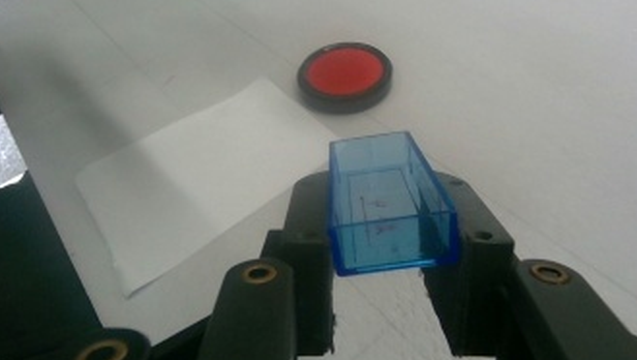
Give an estimate of the distance between the sheet at 192,171 and pixel 539,310.
24.7 centimetres
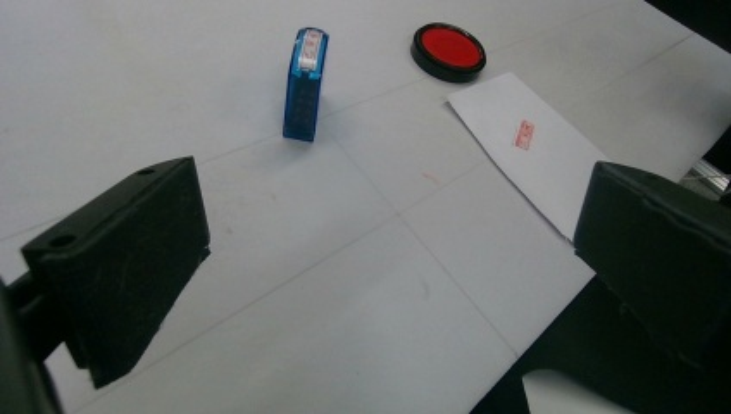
Give an estimate of the distance between the blue stamp at 306,83 and pixel 178,85.
10.2 centimetres
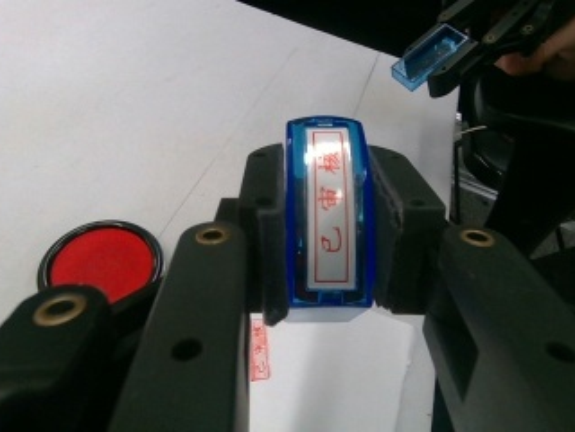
Give an estimate of the distance between pixel 300,341 and the blue stamp at 329,216.
15.8 centimetres
